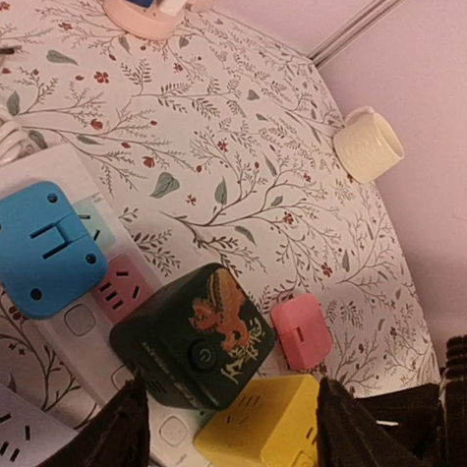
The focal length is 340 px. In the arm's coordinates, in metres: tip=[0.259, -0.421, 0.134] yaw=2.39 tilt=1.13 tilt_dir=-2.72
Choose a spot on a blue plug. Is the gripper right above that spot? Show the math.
Blue plug: pixel (41, 251)
Where the gripper would land: (103, 393)
Gap right in the picture ~ -0.058 m
Gap up in the picture ~ 0.062 m
Picture right, in the arm's axes = (cos(yaw), sin(yaw)) = (cos(2.39), sin(2.39)) = (-0.731, 0.683)
Picture up, in the arm's axes = (-sin(yaw), cos(yaw)) = (-0.683, -0.731)
Move = gap right * picture right + gap up * picture up = -0.058 * (-0.731, 0.683) + 0.062 * (-0.683, -0.731) = (0.000, -0.085) m
Goal = tip + move = (0.259, -0.421) + (0.000, -0.085) = (0.259, -0.506) m
Distance to move = sqrt(0.000**2 + (-0.085)**2) = 0.085 m
Lined up (within 0.02 m)? 0.085 >= 0.02, so no
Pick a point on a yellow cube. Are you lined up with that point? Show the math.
Yellow cube: pixel (266, 430)
Where the gripper would land: (103, 393)
Gap right in the picture ~ 0.057 m
Gap up in the picture ~ -0.016 m
Picture right, in the arm's axes = (cos(yaw), sin(yaw)) = (cos(2.39), sin(2.39)) = (-0.731, 0.683)
Picture up, in the arm's axes = (-sin(yaw), cos(yaw)) = (-0.683, -0.731)
Move = gap right * picture right + gap up * picture up = 0.057 * (-0.731, 0.683) + (-0.016) * (-0.683, -0.731) = (-0.031, 0.051) m
Goal = tip + move = (0.259, -0.421) + (-0.031, 0.051) = (0.228, -0.370) m
Distance to move = sqrt((-0.031)**2 + 0.051**2) = 0.060 m
Lined up (within 0.02 m)? 0.060 >= 0.02, so no
